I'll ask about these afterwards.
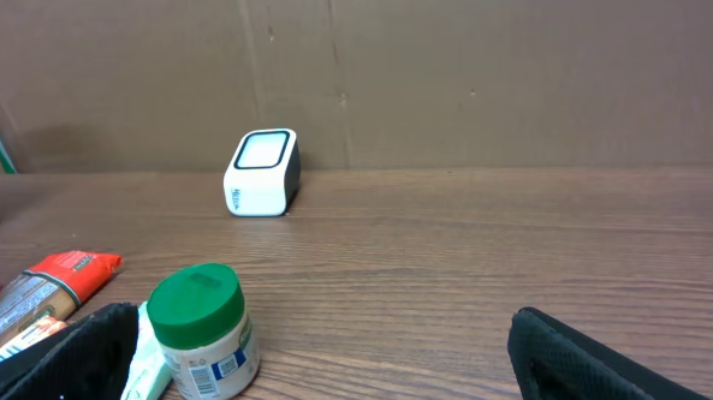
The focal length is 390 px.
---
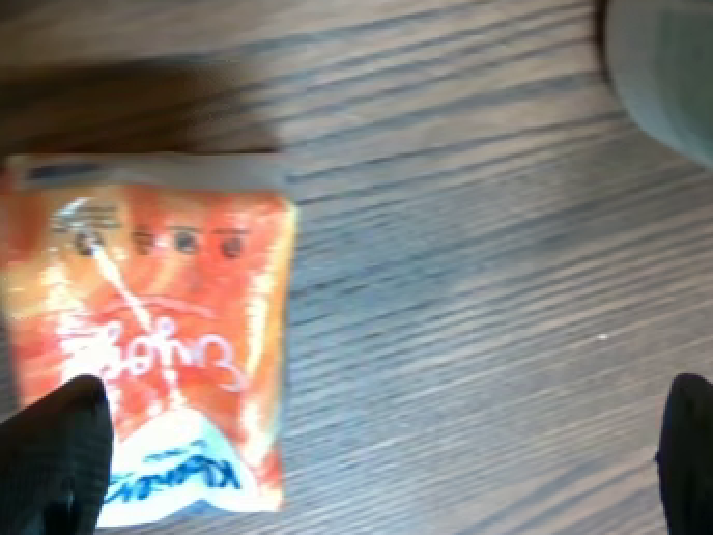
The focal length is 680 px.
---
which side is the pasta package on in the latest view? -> left
